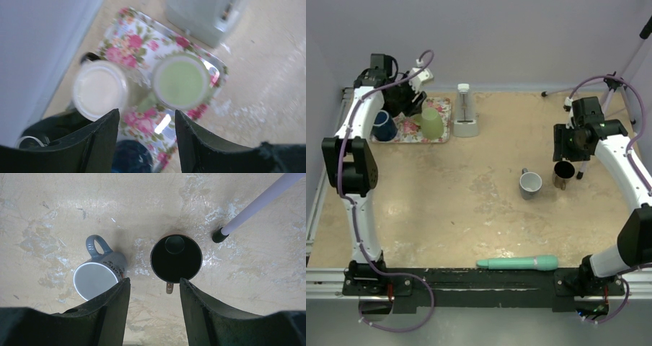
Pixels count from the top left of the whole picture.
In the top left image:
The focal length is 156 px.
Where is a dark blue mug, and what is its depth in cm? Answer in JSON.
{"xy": [131, 158], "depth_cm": 23.9}
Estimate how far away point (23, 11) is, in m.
0.224
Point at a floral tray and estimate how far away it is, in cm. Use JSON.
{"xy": [135, 41], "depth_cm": 27.6}
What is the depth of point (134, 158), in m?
0.245
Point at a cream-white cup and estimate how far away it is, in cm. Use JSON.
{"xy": [99, 88], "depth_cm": 20.0}
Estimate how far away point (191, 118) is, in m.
0.264
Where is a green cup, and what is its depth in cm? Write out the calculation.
Pixel: (180, 81)
Edge pixels: (171, 54), (174, 109)
Apparent size = √((174 − 171)² + (109 − 54)²) = 55 px
Real size ≈ 5.8 cm
Depth = focal length × real size / apparent size = 156 × 5.8 / 55 = 16.5 cm
